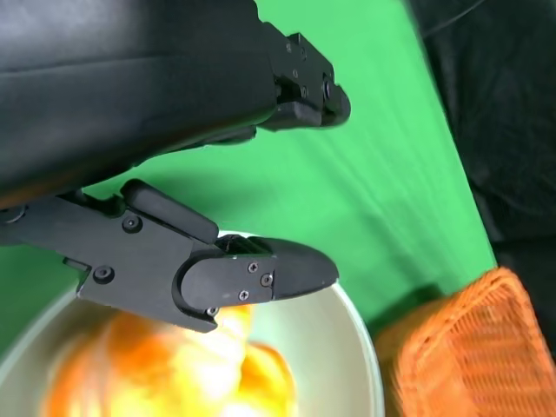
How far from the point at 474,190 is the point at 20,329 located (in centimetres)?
79.7

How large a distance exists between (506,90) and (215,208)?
650mm

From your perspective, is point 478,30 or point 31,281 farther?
point 478,30

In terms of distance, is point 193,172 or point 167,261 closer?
point 167,261

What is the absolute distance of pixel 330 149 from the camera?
0.350 m

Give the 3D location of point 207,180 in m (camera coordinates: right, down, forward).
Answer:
(-0.063, -0.024, 0.282)

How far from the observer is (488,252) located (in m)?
0.469

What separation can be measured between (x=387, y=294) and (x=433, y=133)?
8.85 inches

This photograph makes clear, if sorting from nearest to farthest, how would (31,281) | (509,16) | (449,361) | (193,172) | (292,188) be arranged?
1. (31,281)
2. (193,172)
3. (292,188)
4. (449,361)
5. (509,16)

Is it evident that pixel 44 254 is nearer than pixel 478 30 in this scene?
Yes

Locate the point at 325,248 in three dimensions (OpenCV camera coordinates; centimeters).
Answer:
(4.0, 3.8, 32.6)

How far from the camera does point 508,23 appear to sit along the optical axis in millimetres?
612

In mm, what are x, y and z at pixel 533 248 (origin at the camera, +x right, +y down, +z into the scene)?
(504, 80, 678)

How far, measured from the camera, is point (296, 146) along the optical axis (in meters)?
0.331

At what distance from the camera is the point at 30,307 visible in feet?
0.689

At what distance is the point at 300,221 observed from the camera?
0.317m

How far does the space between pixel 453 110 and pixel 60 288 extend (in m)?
0.766

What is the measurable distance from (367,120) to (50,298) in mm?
336

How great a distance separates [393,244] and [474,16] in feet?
1.806

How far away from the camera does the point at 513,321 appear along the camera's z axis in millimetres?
339

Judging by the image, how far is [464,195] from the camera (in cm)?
46.4

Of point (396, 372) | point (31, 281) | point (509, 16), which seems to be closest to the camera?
point (31, 281)

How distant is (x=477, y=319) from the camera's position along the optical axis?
363 mm
